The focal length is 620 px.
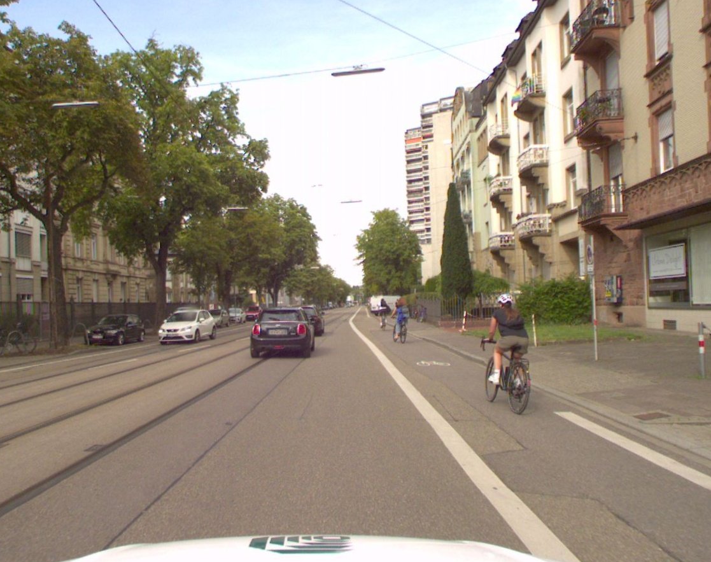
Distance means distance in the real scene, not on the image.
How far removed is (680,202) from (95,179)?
83.0ft

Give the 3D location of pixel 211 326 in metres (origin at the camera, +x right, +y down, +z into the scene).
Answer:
(-6.76, 2.09, 27.86)

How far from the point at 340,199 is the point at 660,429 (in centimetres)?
4168

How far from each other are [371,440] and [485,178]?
45959mm

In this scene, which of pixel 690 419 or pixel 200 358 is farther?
pixel 200 358

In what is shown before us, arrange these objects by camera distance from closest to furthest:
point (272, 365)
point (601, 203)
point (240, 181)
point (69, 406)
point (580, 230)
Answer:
point (69, 406)
point (272, 365)
point (601, 203)
point (580, 230)
point (240, 181)

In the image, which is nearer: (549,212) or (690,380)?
(690,380)

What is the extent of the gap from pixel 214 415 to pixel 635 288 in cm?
1964

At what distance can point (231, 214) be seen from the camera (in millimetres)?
52788

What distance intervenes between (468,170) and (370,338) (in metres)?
34.1

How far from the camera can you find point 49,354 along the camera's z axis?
854 inches

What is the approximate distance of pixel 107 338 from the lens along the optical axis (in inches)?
1076

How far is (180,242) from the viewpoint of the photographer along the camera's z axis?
141ft

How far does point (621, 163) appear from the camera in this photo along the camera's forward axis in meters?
25.2

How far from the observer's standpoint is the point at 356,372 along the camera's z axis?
43.9ft

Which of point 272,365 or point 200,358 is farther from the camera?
point 200,358

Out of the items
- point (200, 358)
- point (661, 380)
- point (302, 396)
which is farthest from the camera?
point (200, 358)

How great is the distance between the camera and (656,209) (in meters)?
21.9

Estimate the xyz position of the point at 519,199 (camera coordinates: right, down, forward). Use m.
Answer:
(9.81, -4.92, 39.61)

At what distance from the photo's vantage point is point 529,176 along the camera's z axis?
114ft

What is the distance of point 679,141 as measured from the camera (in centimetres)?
2032

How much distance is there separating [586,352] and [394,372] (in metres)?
5.27

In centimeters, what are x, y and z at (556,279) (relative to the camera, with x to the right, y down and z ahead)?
(971, -5, 3198)
